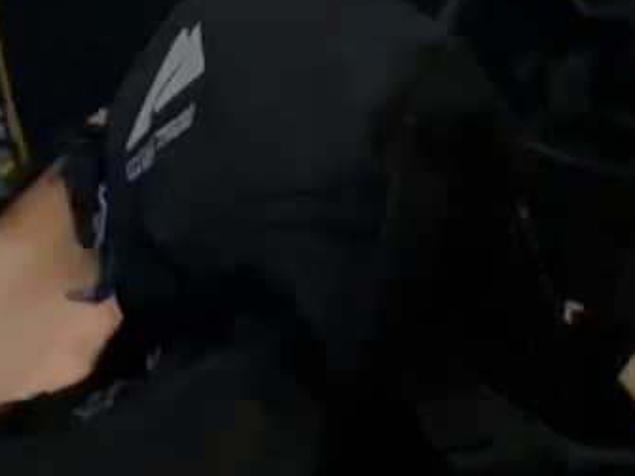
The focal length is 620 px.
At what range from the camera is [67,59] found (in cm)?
144.5

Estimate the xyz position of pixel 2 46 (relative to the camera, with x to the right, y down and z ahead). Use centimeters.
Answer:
(-78.7, -47.9, 146.4)

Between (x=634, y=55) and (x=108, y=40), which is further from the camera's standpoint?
(x=108, y=40)

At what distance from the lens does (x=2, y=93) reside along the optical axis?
1532mm

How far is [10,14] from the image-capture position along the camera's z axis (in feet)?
4.64

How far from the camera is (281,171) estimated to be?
9.4 centimetres

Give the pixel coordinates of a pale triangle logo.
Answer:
[163, 84]

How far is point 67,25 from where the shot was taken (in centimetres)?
139.7

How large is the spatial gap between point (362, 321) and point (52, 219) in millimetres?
649

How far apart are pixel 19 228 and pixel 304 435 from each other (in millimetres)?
662

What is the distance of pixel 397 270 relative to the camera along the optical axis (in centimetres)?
8.9

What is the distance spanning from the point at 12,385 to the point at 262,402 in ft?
1.54

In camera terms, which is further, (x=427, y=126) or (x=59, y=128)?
(x=59, y=128)

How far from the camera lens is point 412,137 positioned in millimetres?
95

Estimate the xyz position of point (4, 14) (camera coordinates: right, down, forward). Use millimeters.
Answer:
(-756, -541, 1414)

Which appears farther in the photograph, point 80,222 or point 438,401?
point 80,222

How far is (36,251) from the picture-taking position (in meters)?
0.60

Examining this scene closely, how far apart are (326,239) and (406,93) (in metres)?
0.03
